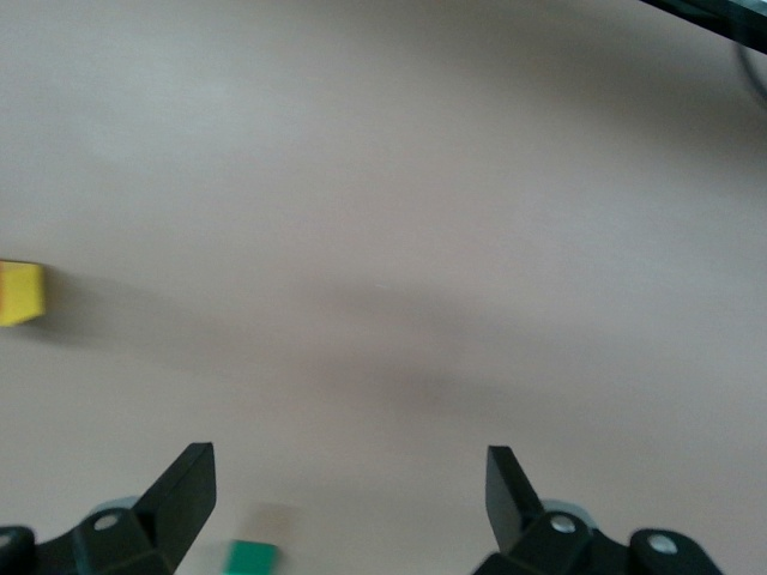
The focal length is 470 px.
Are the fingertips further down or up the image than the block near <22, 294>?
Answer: down
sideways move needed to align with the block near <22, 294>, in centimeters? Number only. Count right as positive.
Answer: -32.4
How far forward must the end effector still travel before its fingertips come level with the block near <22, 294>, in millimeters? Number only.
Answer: 269
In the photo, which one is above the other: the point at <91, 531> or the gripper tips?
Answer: the gripper tips
